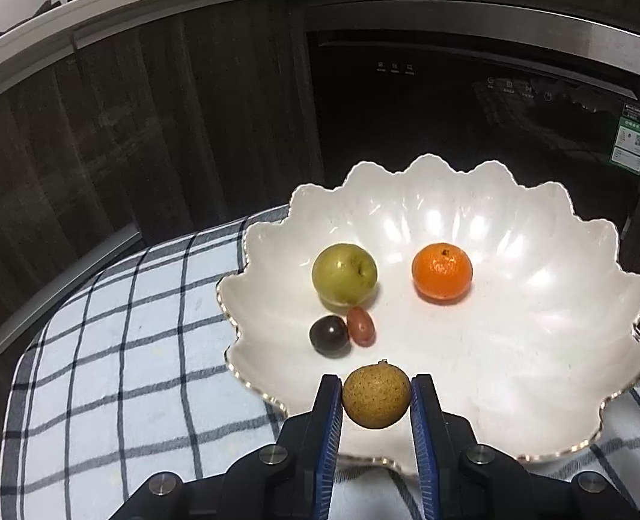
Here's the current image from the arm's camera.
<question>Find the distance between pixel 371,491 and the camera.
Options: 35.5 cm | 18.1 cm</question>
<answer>18.1 cm</answer>
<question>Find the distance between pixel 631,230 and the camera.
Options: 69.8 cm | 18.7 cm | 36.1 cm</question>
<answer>36.1 cm</answer>
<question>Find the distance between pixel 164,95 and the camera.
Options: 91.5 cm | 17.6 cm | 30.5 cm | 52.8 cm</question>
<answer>52.8 cm</answer>
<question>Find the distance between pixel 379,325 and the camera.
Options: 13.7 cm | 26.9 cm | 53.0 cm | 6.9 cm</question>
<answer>26.9 cm</answer>
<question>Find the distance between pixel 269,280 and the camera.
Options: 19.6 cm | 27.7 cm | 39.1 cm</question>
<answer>27.7 cm</answer>
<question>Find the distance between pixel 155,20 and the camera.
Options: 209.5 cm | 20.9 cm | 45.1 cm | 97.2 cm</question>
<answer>45.1 cm</answer>
